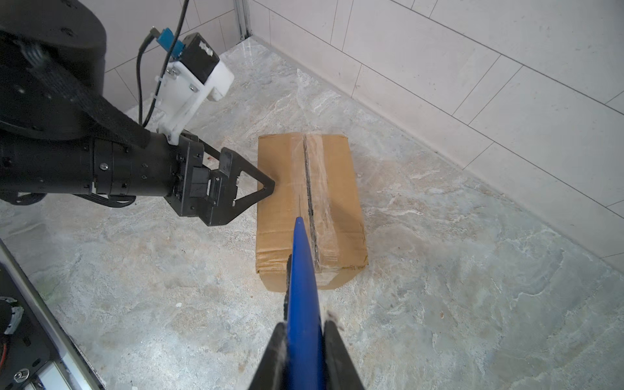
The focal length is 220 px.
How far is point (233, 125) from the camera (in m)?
0.518
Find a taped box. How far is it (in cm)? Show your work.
Position in the image: (306, 161)
Edges: (257, 214), (360, 208)
Size in pixels = √((360 − 257)² + (214 − 208)²) = 103 px
True size ≈ 12.5 cm
Depth = focal length × true size ÷ size in pixels = 220 × 12.5 ÷ 103 = 26.7 cm
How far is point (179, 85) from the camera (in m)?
0.203
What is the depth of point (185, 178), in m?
0.191
